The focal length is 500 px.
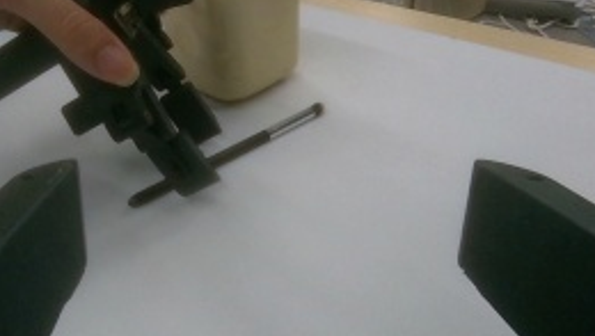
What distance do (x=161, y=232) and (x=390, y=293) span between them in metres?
0.120

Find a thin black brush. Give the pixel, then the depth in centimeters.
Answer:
[227,154], 31.6 centimeters

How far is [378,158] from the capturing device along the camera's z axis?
1.035 feet

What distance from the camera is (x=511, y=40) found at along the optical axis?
49.5 centimetres

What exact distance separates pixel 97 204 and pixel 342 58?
0.244 meters

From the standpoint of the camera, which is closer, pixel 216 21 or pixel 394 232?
pixel 394 232

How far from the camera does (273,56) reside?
36.5cm

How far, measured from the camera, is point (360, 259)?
25.0 cm

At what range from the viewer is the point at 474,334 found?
8.57 inches

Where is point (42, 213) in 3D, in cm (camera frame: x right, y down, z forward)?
(-4.1, 0.7, 7.5)

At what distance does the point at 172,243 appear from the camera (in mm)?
256

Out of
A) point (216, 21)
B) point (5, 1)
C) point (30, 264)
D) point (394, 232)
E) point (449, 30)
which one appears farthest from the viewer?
point (449, 30)

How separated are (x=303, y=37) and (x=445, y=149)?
202mm

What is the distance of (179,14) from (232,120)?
0.083 m

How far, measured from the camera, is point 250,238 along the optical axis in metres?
0.260

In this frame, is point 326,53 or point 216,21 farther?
point 326,53

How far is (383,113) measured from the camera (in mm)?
358

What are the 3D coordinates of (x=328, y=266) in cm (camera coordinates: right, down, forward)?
(1.4, 4.7, 24.6)
